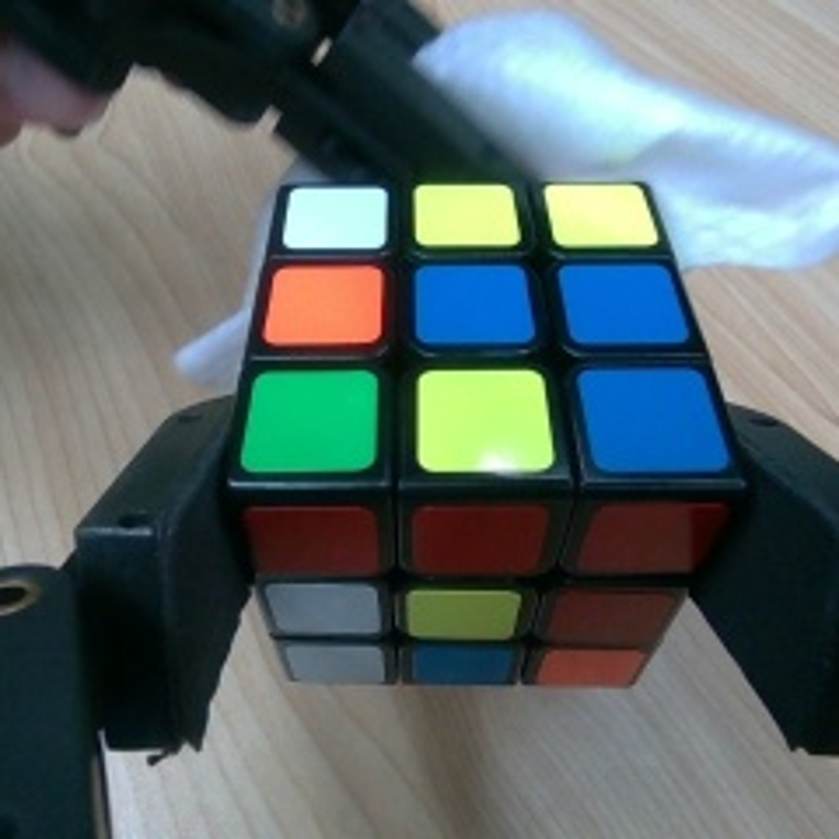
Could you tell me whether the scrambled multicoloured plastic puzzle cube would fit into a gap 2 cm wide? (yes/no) No
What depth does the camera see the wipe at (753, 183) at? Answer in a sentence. The depth is 11.1 cm.
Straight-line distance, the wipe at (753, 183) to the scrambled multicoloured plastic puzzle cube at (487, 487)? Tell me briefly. 7.3 cm
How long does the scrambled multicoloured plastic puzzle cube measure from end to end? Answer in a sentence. I'd guess 6.7 cm.
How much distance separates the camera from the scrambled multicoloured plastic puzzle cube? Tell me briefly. Maybe 7.1 cm.
